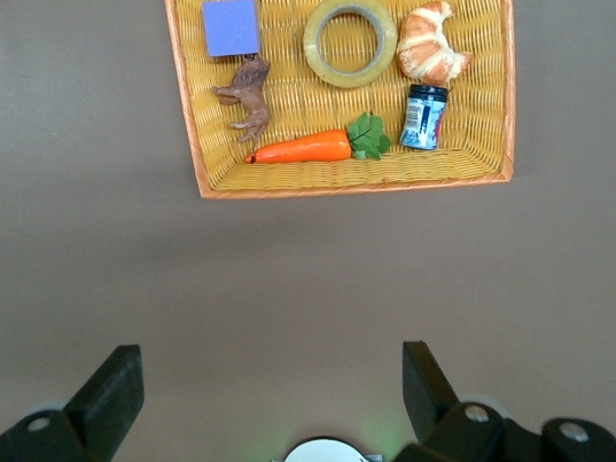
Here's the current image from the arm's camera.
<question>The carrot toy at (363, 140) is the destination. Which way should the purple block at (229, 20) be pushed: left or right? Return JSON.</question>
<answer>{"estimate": "right"}</answer>
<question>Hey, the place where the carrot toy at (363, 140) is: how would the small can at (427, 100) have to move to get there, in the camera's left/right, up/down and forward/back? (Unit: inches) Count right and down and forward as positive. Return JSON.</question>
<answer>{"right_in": -3.0, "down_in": 1.8, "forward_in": 1.1}</answer>
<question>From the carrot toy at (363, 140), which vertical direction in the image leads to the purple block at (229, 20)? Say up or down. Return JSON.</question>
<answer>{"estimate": "up"}</answer>
